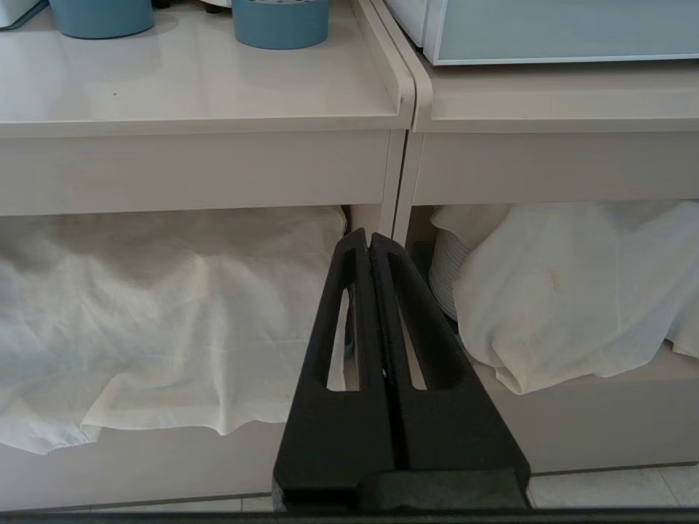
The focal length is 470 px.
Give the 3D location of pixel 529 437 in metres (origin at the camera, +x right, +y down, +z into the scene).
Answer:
(0.355, 0.346, 0.940)

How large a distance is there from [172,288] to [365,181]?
0.36 m

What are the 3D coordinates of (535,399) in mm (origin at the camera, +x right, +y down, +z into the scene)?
(327, 241, 840)

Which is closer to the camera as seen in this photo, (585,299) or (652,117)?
(652,117)

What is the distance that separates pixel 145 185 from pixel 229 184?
8.3 centimetres

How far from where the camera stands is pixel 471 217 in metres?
0.73

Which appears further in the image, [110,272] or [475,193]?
[110,272]

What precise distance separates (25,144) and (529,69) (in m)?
0.53

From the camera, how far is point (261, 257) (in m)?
0.72

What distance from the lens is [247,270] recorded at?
2.308 ft

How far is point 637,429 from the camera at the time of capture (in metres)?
0.97

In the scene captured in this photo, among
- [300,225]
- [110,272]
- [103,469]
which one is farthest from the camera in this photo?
[103,469]

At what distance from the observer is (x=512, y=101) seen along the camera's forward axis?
0.48m

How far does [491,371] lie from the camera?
0.82 m

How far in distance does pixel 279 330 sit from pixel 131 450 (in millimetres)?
361

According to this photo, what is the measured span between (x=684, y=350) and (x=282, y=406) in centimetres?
72.3

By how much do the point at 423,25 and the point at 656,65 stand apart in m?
0.29

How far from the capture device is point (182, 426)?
0.74 m

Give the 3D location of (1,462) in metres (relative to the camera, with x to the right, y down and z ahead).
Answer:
(-0.615, 0.354, 0.796)

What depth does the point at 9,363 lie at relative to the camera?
0.71 metres

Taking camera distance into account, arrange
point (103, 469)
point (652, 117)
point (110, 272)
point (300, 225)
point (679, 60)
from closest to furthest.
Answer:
point (652, 117) < point (679, 60) < point (110, 272) < point (300, 225) < point (103, 469)

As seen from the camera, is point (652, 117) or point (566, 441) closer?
point (652, 117)

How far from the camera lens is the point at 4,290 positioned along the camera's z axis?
2.252ft
